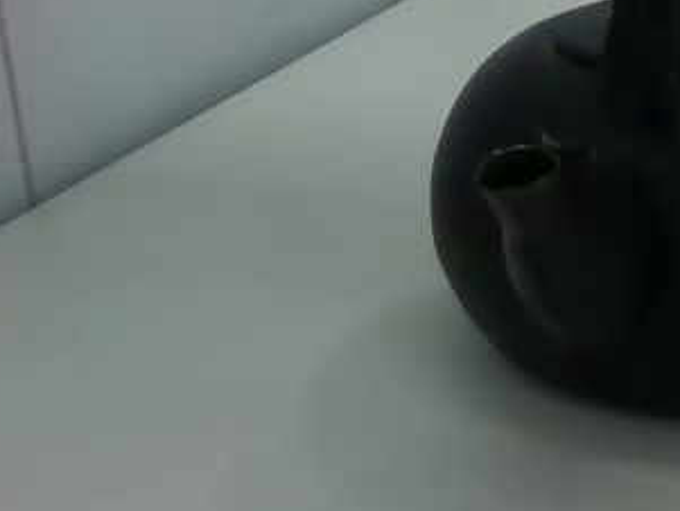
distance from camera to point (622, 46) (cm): 30.6
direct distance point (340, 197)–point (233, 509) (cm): 19.3
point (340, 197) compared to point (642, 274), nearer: point (642, 274)
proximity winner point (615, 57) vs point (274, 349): point (615, 57)
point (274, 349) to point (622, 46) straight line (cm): 13.8
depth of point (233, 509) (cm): 32.3
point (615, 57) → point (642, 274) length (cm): 4.8
